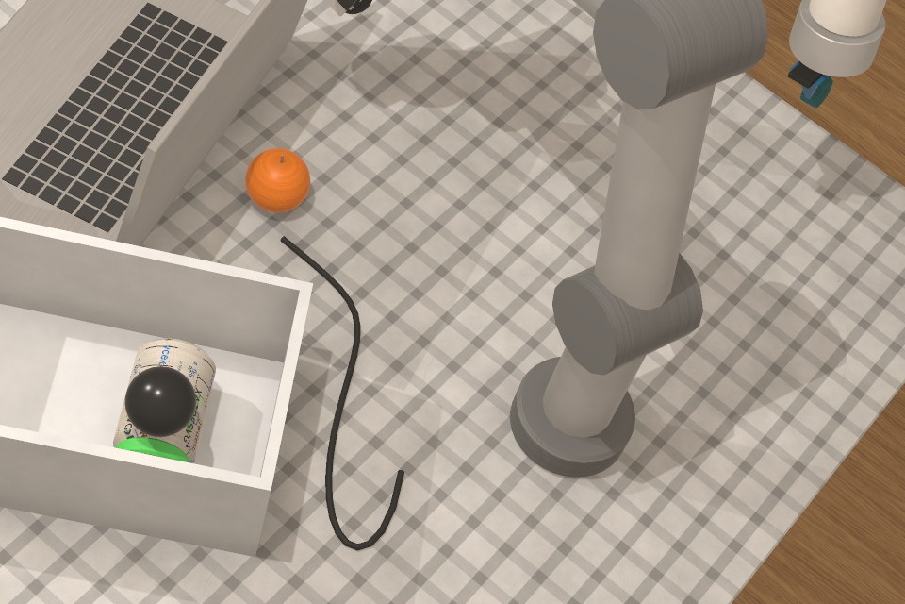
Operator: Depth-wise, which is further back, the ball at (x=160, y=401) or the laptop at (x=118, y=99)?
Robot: The laptop, I'd say.
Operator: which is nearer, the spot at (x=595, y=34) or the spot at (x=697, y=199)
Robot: I'd say the spot at (x=595, y=34).
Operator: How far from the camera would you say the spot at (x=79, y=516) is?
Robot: Its depth is about 1.44 m.
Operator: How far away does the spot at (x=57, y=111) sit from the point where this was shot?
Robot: Close to 1.66 m.
